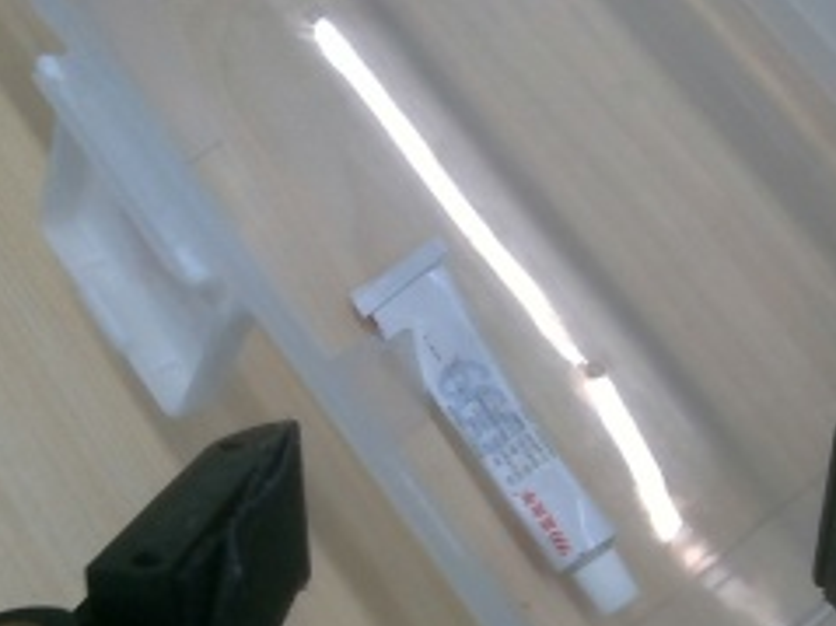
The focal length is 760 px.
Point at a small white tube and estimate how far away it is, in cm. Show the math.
Location: (407, 302)
Edges: (395, 270), (616, 610)
Span in the image = √((616 - 395)² + (610 - 270)²) = 406 px
Real span ≈ 12.7 cm
Depth = focal length × real span / span in the image = 760 × 12.7 / 406 = 23.8 cm
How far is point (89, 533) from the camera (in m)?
0.237
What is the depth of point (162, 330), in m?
0.192
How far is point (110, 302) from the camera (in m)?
0.195
